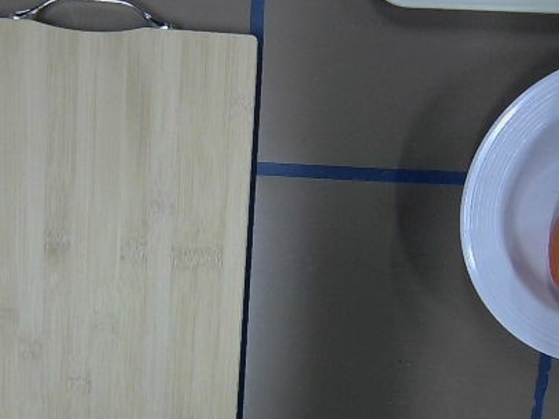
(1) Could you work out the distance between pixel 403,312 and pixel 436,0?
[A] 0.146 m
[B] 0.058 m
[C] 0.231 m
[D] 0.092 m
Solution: [C] 0.231 m
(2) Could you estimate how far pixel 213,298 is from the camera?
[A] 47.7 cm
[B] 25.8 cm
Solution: [A] 47.7 cm
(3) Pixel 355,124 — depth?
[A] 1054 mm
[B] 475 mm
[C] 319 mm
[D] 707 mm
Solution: [B] 475 mm
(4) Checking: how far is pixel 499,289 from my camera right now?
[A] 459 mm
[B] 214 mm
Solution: [A] 459 mm
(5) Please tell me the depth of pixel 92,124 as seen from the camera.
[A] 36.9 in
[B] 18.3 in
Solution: [B] 18.3 in
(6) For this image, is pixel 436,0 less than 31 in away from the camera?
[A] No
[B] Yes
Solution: [B] Yes
